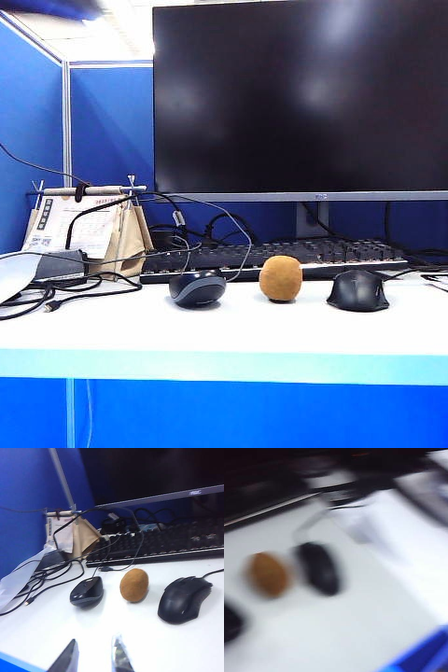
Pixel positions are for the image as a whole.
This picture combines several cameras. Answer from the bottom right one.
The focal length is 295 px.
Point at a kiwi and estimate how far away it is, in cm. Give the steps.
Pixel: (267, 574)
Edges: (250, 558), (284, 591)
Span in the image = sqrt((284 - 250)^2 + (591 - 558)^2) = 47 px
Real span ≈ 6.7 cm
Depth = focal length * real span / span in the image = 295 * 6.7 / 47 = 42.1 cm
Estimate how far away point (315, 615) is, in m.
0.439
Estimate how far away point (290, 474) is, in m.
0.611
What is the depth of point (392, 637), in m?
0.449
